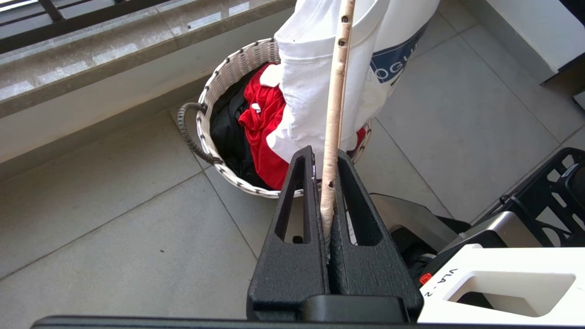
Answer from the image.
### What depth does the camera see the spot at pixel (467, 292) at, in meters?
Depth: 0.39 meters.

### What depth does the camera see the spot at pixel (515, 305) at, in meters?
Depth: 0.35 meters.

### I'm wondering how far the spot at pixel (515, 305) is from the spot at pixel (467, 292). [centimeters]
About 5 centimeters, straight-line.

